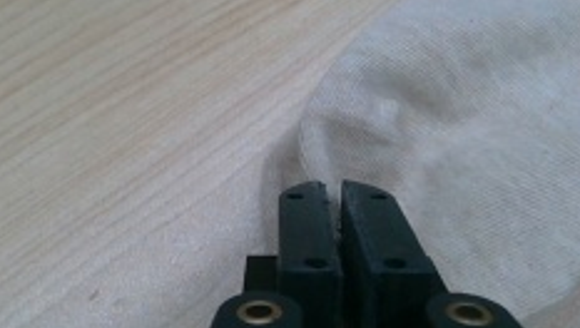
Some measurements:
Relative to the camera, the point at 551,180 sits at a depth of one hundred twenty-one millimetres.
Measured point to point, the point at 494,287 and the point at 372,314 are thirty-nine millimetres apart.
The scene depth at the point at 491,309 is seventy-two millimetres.
